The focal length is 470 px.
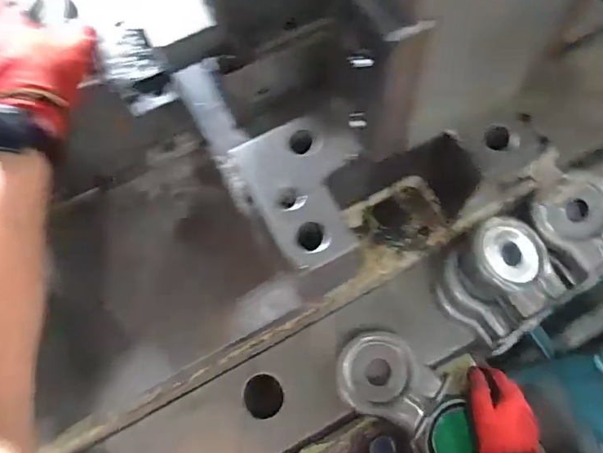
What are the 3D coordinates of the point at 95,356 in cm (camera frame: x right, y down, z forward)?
(-20.9, 13.3, 48.9)

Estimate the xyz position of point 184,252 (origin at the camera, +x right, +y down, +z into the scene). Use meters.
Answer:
(-0.120, 0.027, 0.493)

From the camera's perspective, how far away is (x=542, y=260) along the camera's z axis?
21.31 inches

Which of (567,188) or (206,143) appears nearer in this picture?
(567,188)

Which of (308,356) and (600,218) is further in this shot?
(308,356)

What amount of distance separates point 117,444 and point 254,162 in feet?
1.245

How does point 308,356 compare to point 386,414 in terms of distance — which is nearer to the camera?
point 386,414

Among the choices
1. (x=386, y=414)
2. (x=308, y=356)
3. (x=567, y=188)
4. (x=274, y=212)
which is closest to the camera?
(x=274, y=212)

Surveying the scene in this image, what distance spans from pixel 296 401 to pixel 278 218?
13.13 inches

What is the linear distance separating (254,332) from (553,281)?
34.6 centimetres

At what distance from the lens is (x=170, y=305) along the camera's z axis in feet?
1.603

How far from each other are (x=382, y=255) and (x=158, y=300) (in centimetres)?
26.4

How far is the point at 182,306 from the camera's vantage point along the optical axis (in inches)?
19.34

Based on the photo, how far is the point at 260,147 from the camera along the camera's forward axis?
0.416 metres

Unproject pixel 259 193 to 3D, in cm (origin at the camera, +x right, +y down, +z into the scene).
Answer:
(-3.5, -2.8, 39.9)

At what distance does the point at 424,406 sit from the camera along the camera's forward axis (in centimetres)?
52.0

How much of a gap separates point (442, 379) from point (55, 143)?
458mm

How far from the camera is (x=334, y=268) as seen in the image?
0.468 metres

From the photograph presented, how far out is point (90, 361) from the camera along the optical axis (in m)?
0.490

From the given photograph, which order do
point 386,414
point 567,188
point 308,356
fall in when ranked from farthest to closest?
point 308,356 > point 386,414 > point 567,188

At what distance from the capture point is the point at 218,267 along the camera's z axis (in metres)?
0.508

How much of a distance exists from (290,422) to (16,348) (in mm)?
411

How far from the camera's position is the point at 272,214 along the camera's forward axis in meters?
0.394
